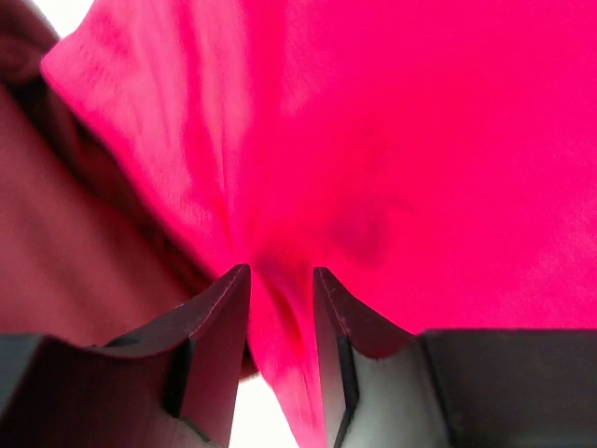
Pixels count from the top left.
### What is the Euclidean distance between pixel (452, 78) and pixel (157, 358)?
(1) 20.8 cm (2) 12.1 cm
(2) 12.1 cm

### Camera distance of pixel (157, 358)?
(1) 2.7 cm (2) 10.6 cm (3) 5.3 cm
(3) 5.3 cm

### distance camera pixel (162, 29)
(1) 27.1 cm (2) 13.1 cm (3) 6.3 cm (4) 56.1 cm
(2) 13.1 cm

